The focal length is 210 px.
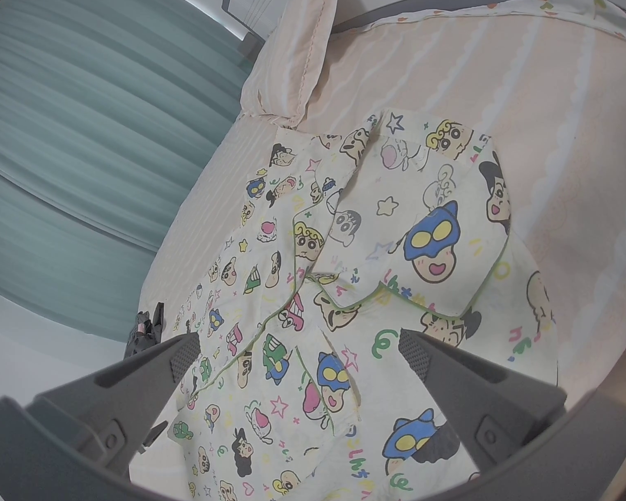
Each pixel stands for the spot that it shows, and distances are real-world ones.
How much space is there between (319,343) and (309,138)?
11.12 inches

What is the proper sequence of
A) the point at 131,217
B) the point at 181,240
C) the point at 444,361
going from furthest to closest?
1. the point at 131,217
2. the point at 181,240
3. the point at 444,361

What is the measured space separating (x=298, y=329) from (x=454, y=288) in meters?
0.153

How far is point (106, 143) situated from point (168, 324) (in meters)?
1.419

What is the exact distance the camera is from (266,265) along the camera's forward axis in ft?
0.953

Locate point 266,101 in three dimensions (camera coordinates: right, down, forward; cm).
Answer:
(-11.9, -39.4, 47.7)

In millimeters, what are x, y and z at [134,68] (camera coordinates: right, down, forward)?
(-1136, -1152, 778)

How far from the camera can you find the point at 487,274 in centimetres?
12.0

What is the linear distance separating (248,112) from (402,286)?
3.084 feet

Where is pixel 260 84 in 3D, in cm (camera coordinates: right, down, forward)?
(-14.7, -48.1, 50.0)

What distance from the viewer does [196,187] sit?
1.072m

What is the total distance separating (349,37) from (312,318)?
67.3cm

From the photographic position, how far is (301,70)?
385 millimetres

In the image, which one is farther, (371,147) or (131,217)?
(131,217)

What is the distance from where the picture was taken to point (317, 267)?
0.232m

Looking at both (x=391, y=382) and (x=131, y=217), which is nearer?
(x=391, y=382)

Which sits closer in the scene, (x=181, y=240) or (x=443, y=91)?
(x=443, y=91)

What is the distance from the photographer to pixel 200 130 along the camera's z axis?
1.244 metres

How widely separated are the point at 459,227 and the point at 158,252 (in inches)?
67.14

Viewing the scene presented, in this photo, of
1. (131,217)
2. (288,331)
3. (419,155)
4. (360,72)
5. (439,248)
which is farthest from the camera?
(131,217)

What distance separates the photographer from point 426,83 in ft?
0.710

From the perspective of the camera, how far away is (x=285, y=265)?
0.252m

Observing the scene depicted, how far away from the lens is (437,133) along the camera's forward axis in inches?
6.57
